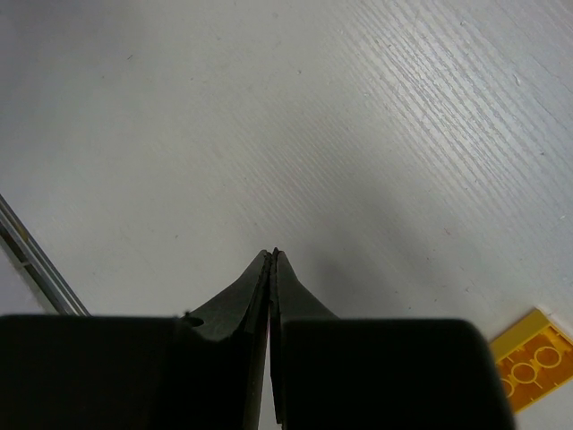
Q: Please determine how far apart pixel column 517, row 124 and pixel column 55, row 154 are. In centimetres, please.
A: Estimated: 36.0 cm.
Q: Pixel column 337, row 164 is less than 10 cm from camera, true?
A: Nope.
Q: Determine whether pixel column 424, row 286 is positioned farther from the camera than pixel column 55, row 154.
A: Nope.
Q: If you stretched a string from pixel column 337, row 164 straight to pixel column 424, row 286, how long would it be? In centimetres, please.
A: 10.0 cm or so.
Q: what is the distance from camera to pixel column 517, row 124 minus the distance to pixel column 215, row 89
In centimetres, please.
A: Looks like -5.4 cm.
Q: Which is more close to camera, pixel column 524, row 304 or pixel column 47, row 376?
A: Pixel column 47, row 376.
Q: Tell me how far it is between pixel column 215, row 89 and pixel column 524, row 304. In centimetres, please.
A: Around 25.2 cm.
